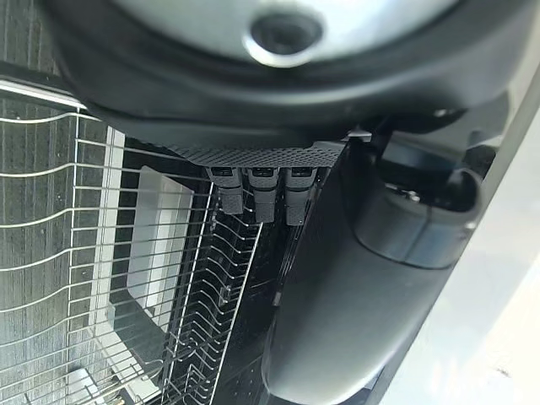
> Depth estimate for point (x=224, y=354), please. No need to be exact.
I'd estimate 43 cm.
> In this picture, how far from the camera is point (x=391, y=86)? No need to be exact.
Roughly 5 cm from the viewpoint.
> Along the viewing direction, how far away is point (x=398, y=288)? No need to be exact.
That's 6 cm.
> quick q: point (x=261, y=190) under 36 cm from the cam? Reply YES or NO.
YES
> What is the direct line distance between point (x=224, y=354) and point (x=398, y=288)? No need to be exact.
Roughly 45 cm in a straight line.
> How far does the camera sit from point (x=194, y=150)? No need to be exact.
About 9 cm.
